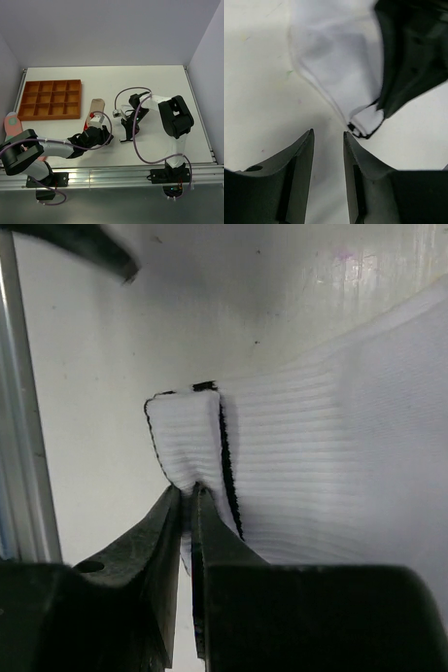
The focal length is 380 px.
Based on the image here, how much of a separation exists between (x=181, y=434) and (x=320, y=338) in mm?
57

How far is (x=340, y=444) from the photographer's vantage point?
126mm

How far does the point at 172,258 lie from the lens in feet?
0.486

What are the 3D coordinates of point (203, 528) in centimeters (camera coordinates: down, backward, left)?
(2.1, -9.9, 0.5)

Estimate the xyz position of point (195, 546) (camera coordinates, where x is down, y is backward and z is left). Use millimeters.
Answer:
(23, -89, 7)

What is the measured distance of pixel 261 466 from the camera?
141 millimetres

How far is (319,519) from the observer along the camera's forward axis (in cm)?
13.5

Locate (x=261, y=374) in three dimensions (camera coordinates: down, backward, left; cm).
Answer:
(-2.6, -13.7, -1.3)

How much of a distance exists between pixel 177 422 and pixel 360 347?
6.5 cm

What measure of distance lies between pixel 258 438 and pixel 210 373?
3.3cm

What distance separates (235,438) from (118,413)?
0.239 feet

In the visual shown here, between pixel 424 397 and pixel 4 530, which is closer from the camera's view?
pixel 424 397

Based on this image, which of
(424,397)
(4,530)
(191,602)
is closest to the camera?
(191,602)

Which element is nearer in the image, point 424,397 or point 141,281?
point 424,397

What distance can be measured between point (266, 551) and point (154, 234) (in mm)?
133

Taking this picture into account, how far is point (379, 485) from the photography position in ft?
0.401

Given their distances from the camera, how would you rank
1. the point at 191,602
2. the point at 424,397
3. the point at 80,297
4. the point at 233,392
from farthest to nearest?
the point at 80,297 → the point at 233,392 → the point at 424,397 → the point at 191,602

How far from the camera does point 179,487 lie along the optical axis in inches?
5.62

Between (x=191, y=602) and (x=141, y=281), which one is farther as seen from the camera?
(x=141, y=281)

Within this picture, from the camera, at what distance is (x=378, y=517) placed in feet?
0.407

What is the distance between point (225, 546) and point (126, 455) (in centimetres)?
11.6

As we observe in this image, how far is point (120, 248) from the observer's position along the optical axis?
0.299 ft

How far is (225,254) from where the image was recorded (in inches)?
5.32
